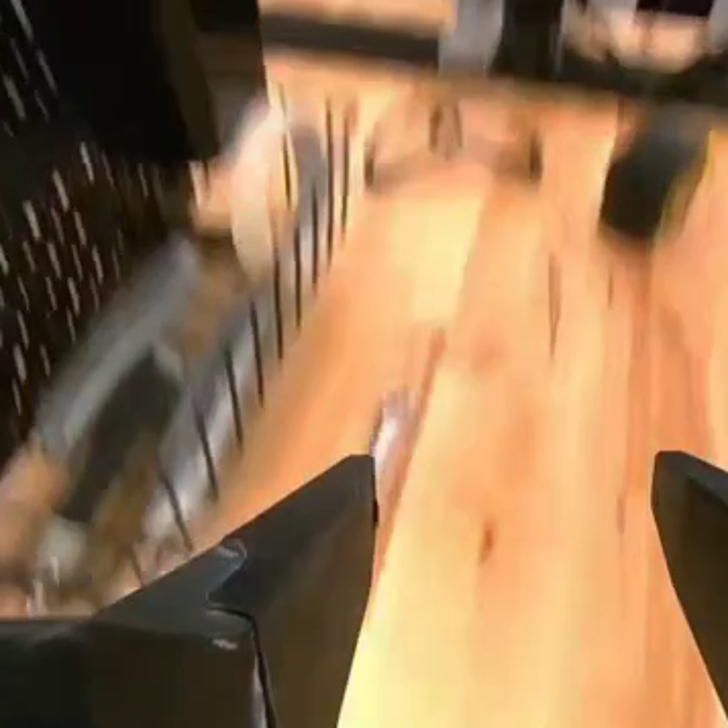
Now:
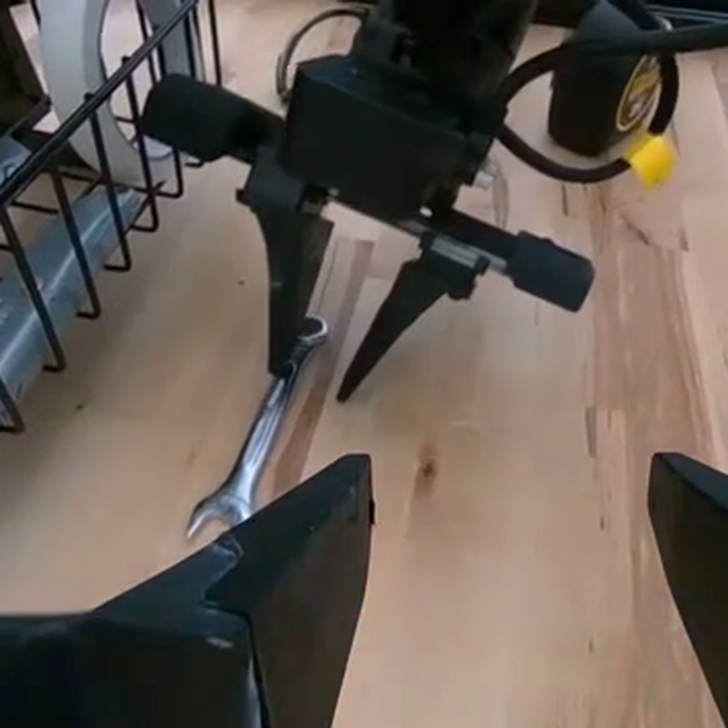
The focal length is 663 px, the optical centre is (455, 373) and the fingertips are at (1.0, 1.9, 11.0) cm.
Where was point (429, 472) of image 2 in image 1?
[490, 543]
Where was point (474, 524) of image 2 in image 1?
[524, 588]
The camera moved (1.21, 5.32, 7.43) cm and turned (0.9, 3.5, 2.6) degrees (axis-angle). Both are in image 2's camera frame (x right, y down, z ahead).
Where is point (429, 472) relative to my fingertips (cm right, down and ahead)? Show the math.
Match in image 1: (490, 543)
Lens distortion: small
Corrected for the turn = (490, 543) rotated by (-0.9, -3.5, -2.6) degrees = (457, 553)
Disparity in y = 553 - 472 = 81 px
Pixels from centre = 553 - 373 = 180 px
Depth = (focal length · move down - pixels from centre · move ahead) / disparity = (663 · 5.32 - 180 · 7.43) / 81 = (3527.16 - 1337.4) / 81 = 2189.76 / 81 = 27.0 cm
Right of the camera = (x - centre x) · depth / focal length = (429 - 455) · 27.0 / 663 = -1.1 cm
Down from the camera = (y - centre y) · depth / focal length = (472 - 373) · 27.0 / 663 = 4.0 cm
Offset = (right, down, depth) - fingertips = (-1.1, 4.0, 27.0) - (1.0, 1.9, 11.0) = (-2.1, 2.1, 16.0) cm
Between the fingers? no
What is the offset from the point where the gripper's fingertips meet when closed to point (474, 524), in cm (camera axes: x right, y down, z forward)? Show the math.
Match in image 1: (524, 588)
Lens distortion: small
Corrected for the turn = (524, 588) rotated by (-0.9, -3.5, -2.6) degrees = (493, 596)
Disparity in y = 596 - 524 = 72 px
Pixels from centre = 596 - 373 = 223 px
Depth = (focal length · move down - pixels from centre · move ahead) / disparity = (663 · 5.32 - 223 · 7.43) / 72 = (3527.16 - 1656.89) / 72 = 1870.27 / 72 = 26.0 cm
Right of the camera = (x - centre x) · depth / focal length = (474 - 455) · 26.0 / 663 = 0.7 cm
Down from the camera = (y - centre y) · depth / focal length = (524 - 373) · 26.0 / 663 = 5.9 cm
Offset = (right, down, depth) - fingertips = (0.7, 5.9, 26.0) - (1.0, 1.9, 11.0) = (-0.3, 4.0, 15.0) cm
Between the fingers? no
